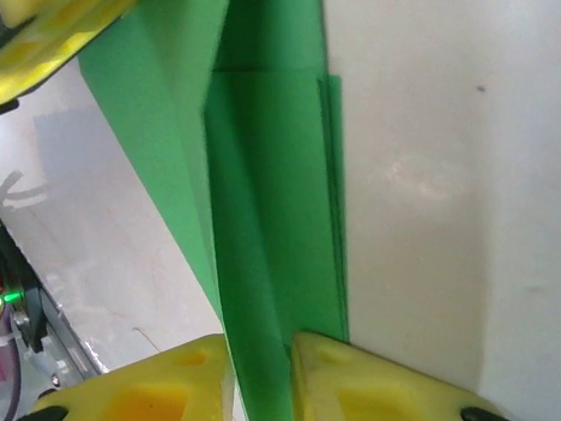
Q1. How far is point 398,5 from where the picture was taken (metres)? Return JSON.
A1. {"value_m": 0.060}

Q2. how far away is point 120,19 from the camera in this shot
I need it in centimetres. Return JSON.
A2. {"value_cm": 11.1}

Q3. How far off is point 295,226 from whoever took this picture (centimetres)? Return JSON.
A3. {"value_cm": 8.6}

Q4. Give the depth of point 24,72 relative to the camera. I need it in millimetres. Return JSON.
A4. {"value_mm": 85}

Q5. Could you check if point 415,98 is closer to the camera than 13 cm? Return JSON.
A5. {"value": true}

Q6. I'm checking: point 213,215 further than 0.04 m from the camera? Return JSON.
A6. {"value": true}

